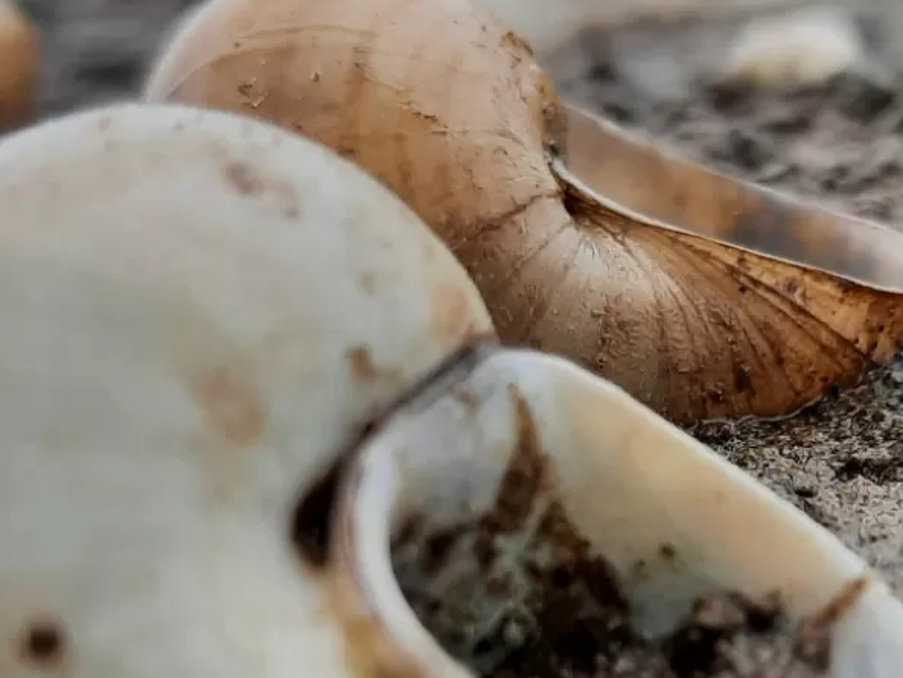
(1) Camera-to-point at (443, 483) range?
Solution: 13 cm.
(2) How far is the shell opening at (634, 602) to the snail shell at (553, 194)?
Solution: 3 cm.
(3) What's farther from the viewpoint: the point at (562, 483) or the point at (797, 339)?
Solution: The point at (797, 339).
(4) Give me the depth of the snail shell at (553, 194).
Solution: 15 cm.
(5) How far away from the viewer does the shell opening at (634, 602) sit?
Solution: 13 cm.
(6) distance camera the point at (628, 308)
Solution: 15 cm.
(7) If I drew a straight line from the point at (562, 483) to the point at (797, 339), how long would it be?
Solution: 3 cm.
